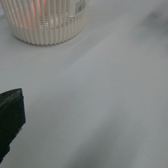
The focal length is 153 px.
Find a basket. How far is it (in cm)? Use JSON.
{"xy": [45, 29], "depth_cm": 22.9}
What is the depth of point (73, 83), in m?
0.215
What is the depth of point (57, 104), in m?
0.192
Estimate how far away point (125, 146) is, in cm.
16.5
